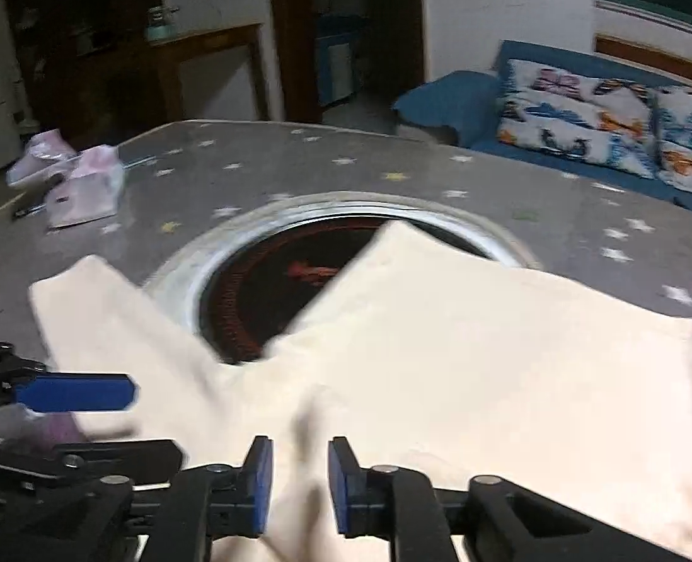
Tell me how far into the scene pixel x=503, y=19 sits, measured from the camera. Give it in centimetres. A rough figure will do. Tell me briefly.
About 177 centimeters.
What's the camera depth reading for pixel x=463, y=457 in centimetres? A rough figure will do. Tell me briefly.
Pixel x=463, y=457 sits about 22 centimeters away.
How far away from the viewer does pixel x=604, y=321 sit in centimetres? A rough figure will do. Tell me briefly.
Close to 29 centimeters.
